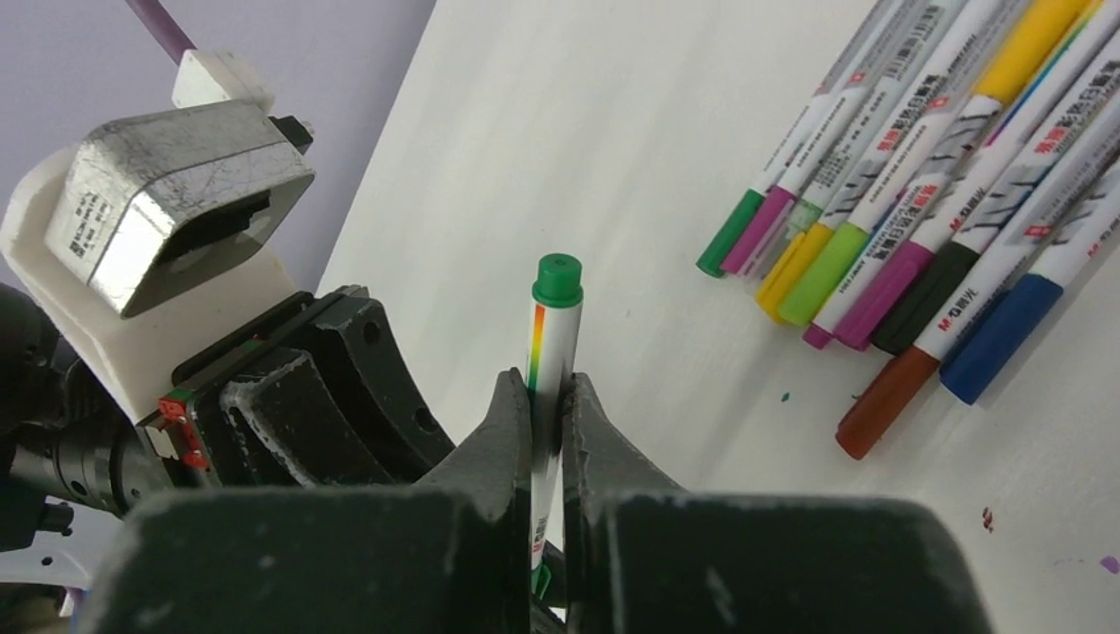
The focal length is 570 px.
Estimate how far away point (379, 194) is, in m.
0.62
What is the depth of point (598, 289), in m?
0.32
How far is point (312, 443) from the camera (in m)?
0.14
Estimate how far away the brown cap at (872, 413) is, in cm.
18.8
